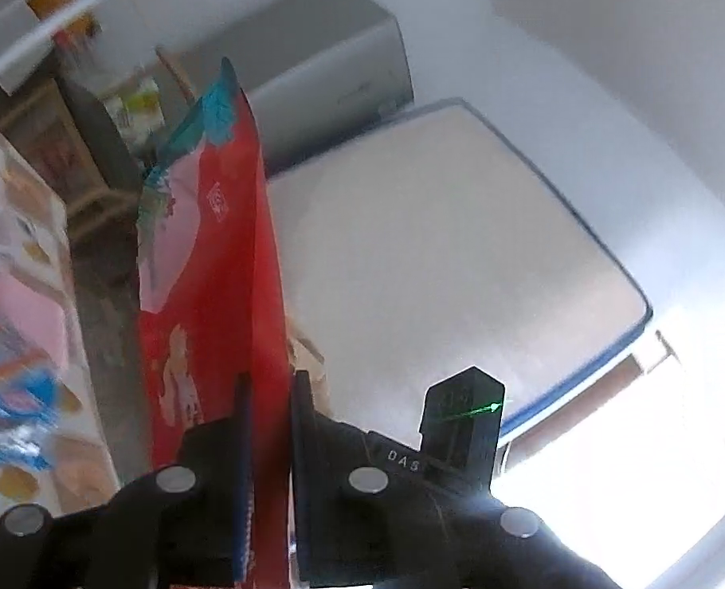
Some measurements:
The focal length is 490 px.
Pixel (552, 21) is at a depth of 2.60m.
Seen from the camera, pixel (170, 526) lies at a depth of 0.07m.
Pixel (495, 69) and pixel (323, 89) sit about 1.40m from each other.
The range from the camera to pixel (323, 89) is 2.13m.
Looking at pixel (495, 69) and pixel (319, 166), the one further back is pixel (495, 69).
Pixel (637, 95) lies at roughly 2.41m from the camera.
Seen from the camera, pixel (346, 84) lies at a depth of 2.17m.
